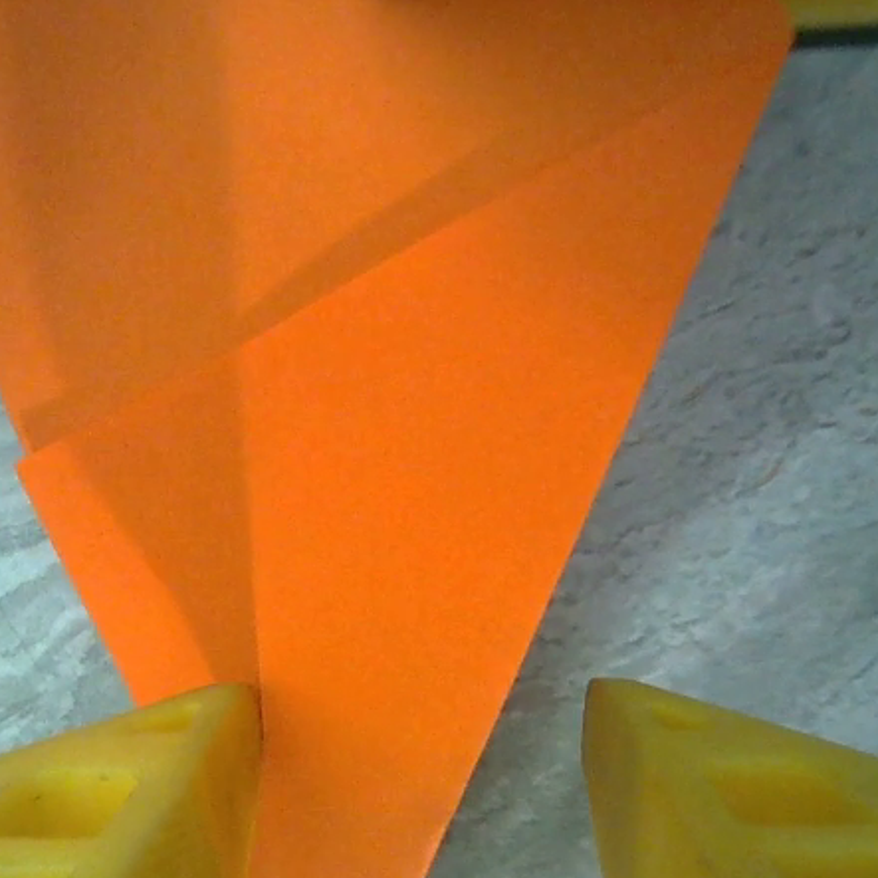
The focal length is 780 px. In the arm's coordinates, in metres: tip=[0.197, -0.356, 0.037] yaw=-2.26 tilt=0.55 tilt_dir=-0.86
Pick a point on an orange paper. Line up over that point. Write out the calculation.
Orange paper: at (359, 353)
Where the gripper would land: (419, 725)
Offset right in the picture ~ -0.007 m
Offset up in the picture ~ 0.043 m
Picture right, in the arm's axes = (cos(yaw), sin(yaw)) = (cos(-2.26), sin(-2.26)) = (-0.636, -0.772)
Picture up, in the arm's axes = (-sin(yaw), cos(yaw)) = (0.772, -0.636)
Move = offset right * picture right + offset up * picture up = -0.007 * (-0.636, -0.772) + 0.043 * (0.772, -0.636) = (0.038, -0.022) m
New position = tip + move = (0.197, -0.356) + (0.038, -0.022) = (0.235, -0.378) m
Length of the move = sqrt(0.038**2 + (-0.022)**2) = 0.044 m
Lined up already (within 0.02 m)? 0.044 >= 0.02, so no
